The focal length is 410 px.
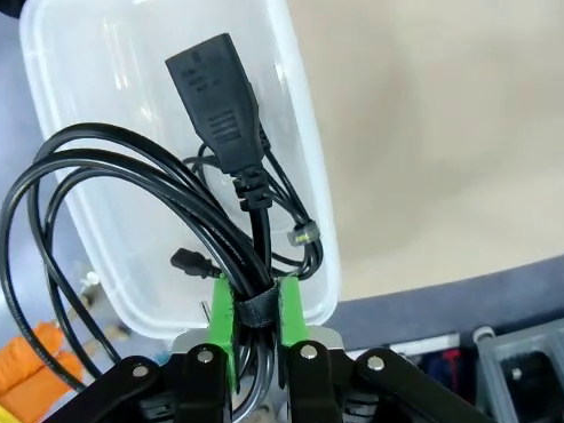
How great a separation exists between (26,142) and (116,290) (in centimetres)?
144.2

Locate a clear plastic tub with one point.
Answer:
(290, 88)

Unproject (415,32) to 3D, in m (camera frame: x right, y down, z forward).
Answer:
(0.123, -0.161, 0.339)

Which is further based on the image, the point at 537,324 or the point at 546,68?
the point at 537,324

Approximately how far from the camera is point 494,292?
1392 mm

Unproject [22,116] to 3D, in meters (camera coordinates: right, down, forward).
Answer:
(-1.036, -0.379, 1.402)

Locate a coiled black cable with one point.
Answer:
(48, 225)

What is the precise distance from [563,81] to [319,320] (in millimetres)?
330

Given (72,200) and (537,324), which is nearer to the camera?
(72,200)

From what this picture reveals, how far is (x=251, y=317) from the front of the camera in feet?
0.45

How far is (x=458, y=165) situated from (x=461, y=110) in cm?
5.4

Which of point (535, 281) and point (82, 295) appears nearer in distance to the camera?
point (535, 281)

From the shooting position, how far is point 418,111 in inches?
14.48

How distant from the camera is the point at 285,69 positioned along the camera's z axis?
0.882 feet

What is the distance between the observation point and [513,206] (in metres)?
0.39

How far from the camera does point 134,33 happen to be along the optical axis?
36.5 cm

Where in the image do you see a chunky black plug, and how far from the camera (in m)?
[220,105], 0.130 m

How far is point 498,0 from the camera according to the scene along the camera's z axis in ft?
1.03

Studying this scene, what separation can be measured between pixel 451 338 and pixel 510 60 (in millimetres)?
1395

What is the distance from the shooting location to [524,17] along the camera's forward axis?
0.32 meters
